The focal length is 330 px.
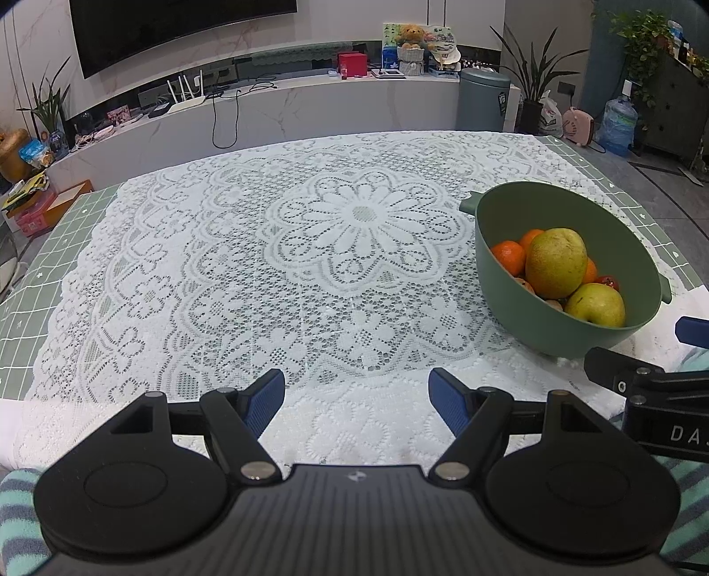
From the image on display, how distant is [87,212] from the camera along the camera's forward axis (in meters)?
0.485

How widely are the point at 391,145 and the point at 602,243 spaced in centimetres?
39.7

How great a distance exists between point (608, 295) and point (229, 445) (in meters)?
0.303

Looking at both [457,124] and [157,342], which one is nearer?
[157,342]

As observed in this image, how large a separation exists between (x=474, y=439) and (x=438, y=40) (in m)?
1.974

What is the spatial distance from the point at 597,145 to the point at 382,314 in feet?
8.177

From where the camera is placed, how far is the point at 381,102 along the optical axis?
145.4cm

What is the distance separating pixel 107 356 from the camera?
27.3 cm

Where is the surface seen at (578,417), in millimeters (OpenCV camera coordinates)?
(63, 35, 74)

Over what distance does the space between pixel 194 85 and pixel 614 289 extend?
190.5 centimetres

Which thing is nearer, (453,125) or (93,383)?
(93,383)

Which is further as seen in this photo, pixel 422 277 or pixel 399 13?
pixel 399 13

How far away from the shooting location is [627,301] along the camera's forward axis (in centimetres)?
25.2

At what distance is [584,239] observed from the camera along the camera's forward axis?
1.012 ft

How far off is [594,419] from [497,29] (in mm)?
2200

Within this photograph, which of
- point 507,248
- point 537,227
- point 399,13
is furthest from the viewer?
point 399,13

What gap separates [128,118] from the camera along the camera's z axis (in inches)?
53.94

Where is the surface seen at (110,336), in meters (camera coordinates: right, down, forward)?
(-0.272, 0.044, 0.290)

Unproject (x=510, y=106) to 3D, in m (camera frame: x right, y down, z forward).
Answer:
(0.874, -1.073, 1.504)

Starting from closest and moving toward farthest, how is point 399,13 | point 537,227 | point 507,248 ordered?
point 507,248 < point 537,227 < point 399,13

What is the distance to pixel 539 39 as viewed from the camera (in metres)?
1.317

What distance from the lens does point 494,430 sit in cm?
7.3

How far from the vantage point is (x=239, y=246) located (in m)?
0.376
